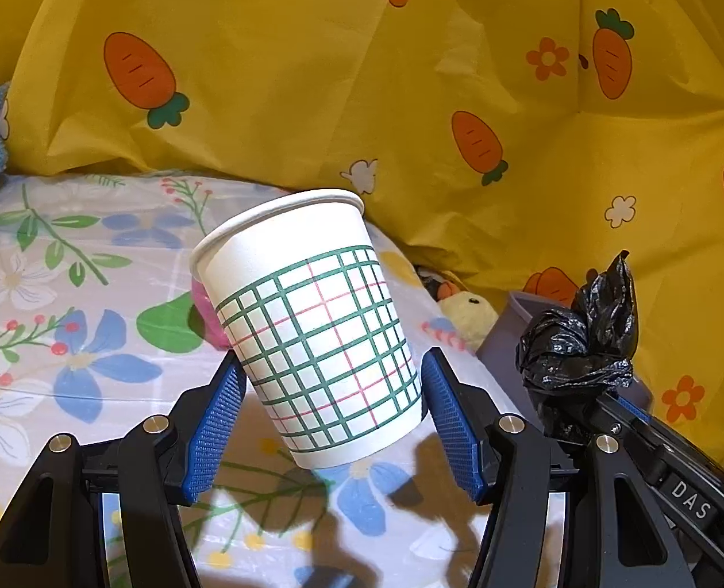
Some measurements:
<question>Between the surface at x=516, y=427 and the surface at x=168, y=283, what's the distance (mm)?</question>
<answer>Looks like 306 millimeters.</answer>
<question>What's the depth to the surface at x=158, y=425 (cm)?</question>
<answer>Looks like 7 centimeters.</answer>
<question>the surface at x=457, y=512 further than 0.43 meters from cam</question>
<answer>no</answer>
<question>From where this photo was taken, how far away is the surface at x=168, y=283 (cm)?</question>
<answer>Somewhere near 29 centimeters.</answer>
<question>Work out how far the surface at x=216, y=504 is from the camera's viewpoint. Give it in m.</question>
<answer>Close to 0.16 meters.</answer>
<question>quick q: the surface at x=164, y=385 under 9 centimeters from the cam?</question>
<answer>no</answer>
